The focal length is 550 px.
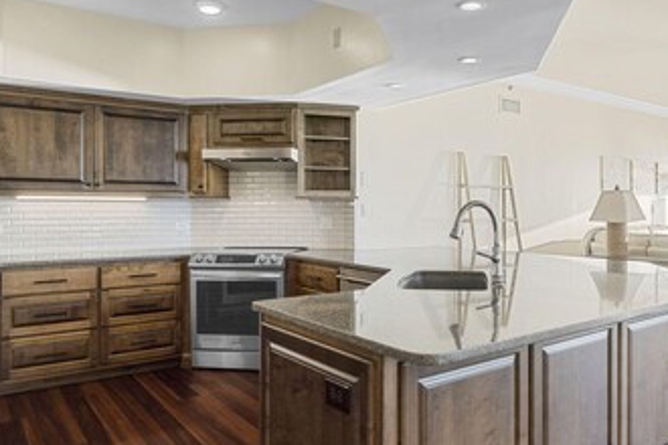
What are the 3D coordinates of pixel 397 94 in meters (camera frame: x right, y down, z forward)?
(0.53, -1.02, 4.31)

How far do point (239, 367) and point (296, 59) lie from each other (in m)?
2.46

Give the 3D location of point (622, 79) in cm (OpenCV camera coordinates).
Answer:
(337, -166, 600)

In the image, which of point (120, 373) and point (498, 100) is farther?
point (498, 100)

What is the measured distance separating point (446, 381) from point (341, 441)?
15.4 inches

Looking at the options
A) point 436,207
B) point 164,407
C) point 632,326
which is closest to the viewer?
point 632,326

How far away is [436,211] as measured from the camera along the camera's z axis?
17.9ft

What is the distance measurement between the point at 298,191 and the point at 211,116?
37.8 inches

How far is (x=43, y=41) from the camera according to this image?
4147 mm

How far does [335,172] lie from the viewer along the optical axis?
4968 millimetres

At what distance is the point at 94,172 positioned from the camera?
14.8 ft

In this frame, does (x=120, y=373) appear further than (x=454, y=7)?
Yes

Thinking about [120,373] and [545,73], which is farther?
[545,73]

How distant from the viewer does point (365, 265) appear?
382cm

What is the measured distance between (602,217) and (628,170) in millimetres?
3255

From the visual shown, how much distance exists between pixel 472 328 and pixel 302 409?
69 cm

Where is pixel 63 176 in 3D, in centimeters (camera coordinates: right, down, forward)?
(-198, -35, 441)

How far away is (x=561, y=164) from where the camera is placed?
6395 millimetres

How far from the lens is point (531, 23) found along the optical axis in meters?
2.61

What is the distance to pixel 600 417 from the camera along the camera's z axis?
207 cm

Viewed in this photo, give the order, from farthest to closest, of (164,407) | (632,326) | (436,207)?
(436,207), (164,407), (632,326)

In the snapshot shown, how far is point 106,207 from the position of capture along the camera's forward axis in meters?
4.90

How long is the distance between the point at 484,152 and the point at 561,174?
1325 millimetres
